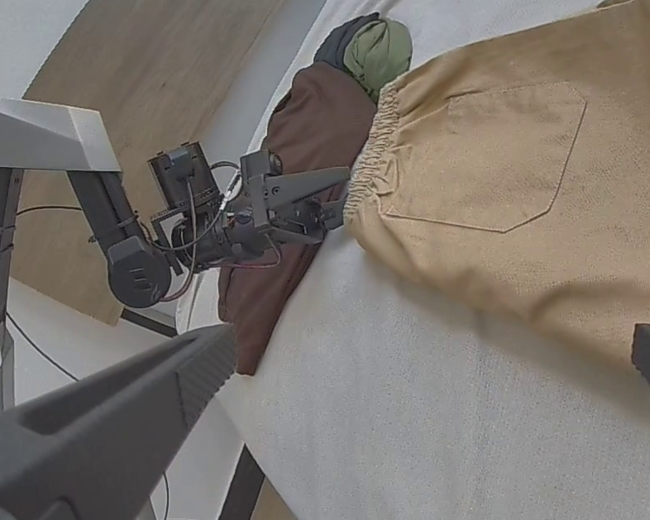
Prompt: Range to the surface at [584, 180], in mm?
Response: The depth is 221 millimetres.

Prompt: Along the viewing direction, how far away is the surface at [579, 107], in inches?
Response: Maybe 9.2 inches.

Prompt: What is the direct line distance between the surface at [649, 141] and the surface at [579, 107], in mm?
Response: About 59 millimetres apart.

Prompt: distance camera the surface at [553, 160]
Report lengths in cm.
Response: The camera is 24.1 centimetres from the surface at [553, 160].

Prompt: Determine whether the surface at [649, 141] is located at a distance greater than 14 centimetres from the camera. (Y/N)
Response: Y

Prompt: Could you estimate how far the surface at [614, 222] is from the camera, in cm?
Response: Approximately 19.7 centimetres.

